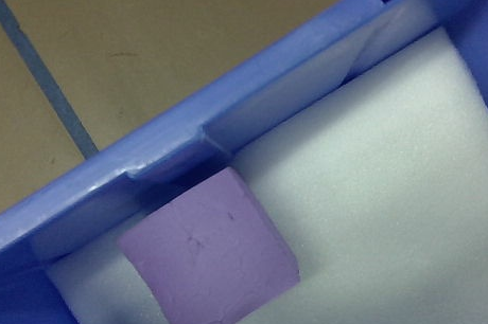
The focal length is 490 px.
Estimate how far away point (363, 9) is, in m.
0.169
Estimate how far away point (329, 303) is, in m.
0.272
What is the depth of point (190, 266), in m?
0.208
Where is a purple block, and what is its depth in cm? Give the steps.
Pixel: (212, 258)
Endpoints: (153, 294), (269, 219)
Size in the image = sqrt((269 - 153)^2 + (294 - 219)^2) = 138 px
Physical size: about 5.9 cm
Distance from the camera = focal length * physical size / size in the image = 490 * 5.9 / 138 = 20.9 cm
